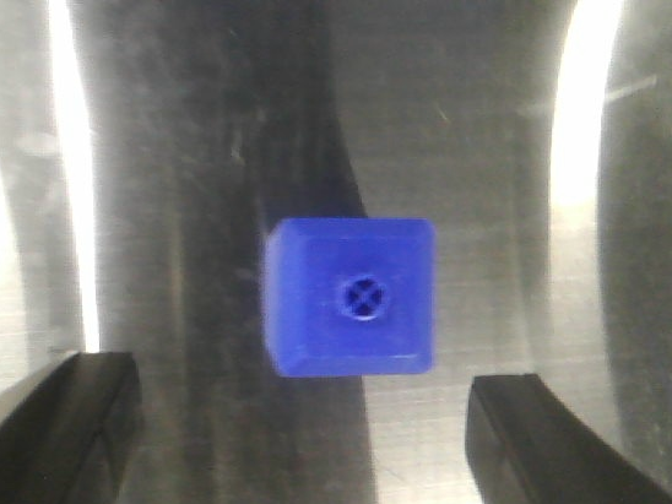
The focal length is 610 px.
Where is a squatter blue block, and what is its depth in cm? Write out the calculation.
Location: (348, 281)
Edge pixels: (348, 218), (348, 374)
Size in the image = 374 − 218 = 156 px
True size ≈ 4.2 cm
Distance = focal length × true size ÷ size in the image = 610 × 4.2 ÷ 156 = 16.4 cm
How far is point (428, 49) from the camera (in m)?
0.243
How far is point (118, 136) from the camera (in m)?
0.224
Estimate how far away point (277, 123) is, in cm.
23.2
